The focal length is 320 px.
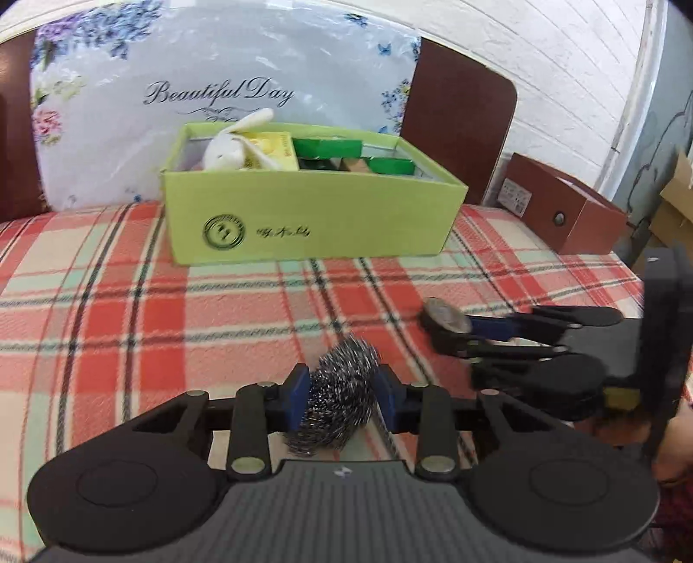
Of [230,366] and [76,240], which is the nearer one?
[230,366]

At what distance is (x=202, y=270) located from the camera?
0.839 feet

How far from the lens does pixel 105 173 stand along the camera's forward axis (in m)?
0.293

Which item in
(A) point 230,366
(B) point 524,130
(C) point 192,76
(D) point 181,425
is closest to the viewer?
(D) point 181,425

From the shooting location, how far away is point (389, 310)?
0.272 metres

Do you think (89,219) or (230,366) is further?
(89,219)

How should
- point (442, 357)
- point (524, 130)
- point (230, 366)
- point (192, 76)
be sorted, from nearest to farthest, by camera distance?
point (230, 366) < point (442, 357) < point (192, 76) < point (524, 130)

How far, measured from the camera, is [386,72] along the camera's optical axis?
0.333 meters

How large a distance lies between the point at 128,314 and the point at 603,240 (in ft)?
2.491

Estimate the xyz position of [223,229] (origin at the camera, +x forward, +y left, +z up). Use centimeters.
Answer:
(24.4, 9.6, 5.1)

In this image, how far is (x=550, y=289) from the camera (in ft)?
1.201

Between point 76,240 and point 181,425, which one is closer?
point 181,425

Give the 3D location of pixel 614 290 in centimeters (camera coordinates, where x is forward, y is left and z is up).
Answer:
(43.3, -49.9, 0.5)

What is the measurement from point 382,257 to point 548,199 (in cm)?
35.1

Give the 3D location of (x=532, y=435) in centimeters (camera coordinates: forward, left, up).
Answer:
(6.4, -4.7, -3.5)

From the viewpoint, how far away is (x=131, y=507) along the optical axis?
0.040 metres

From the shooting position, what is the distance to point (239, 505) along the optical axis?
0.155ft

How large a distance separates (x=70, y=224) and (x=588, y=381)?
18.83 inches

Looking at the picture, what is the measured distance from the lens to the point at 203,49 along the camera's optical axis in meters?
0.248

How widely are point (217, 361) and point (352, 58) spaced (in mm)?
356

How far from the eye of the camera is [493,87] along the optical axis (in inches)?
15.16

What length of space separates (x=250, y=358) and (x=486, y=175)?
0.494m

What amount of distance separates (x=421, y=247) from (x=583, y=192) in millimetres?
589
